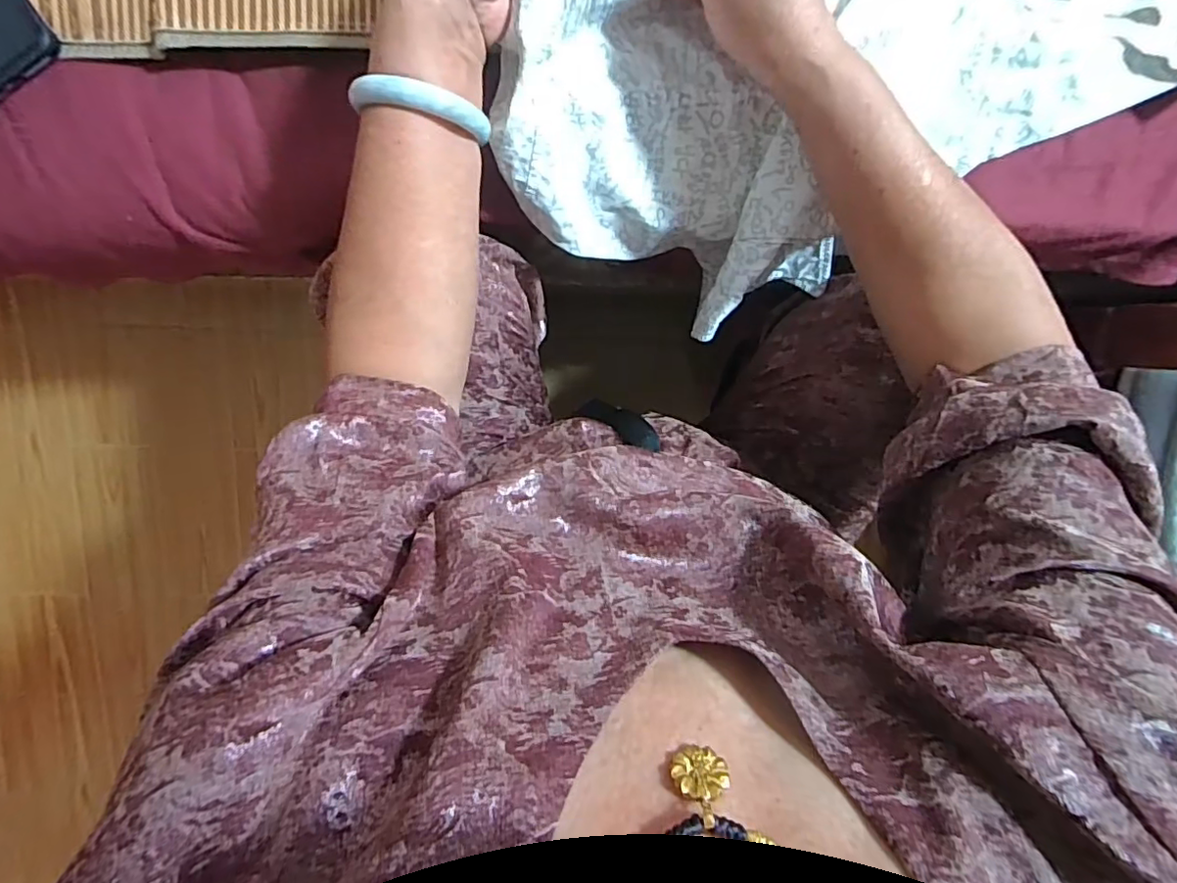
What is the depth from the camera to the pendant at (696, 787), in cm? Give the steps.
Edges: (705, 745), (705, 828)
Physical size across the line of sight ≈ 2.8 cm
Size in pixels = 828 − 745 = 83 px
Focal length ≈ 570 px
Depth = focal length × physical size ÷ size in pixels = 570 × 2.8 ÷ 83 = 19.2 cm
